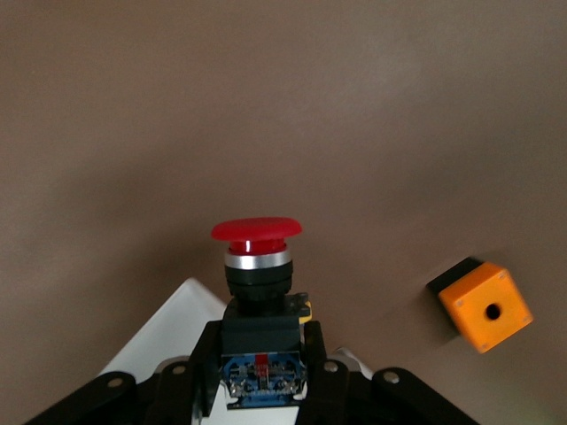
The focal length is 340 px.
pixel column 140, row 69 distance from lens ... 15.2 in
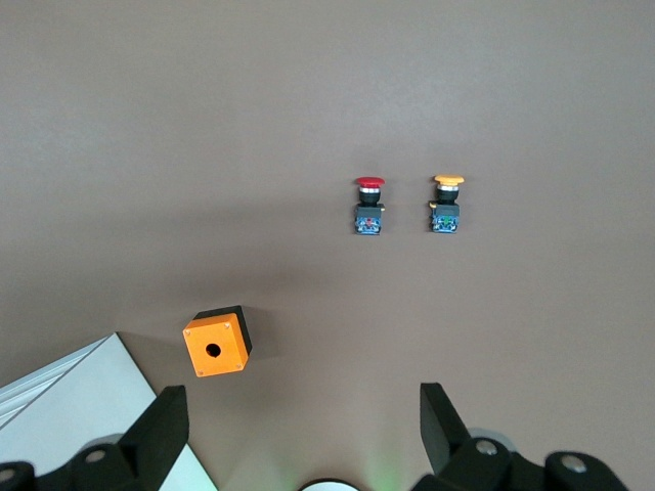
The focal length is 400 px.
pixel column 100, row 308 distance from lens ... 24.5 in
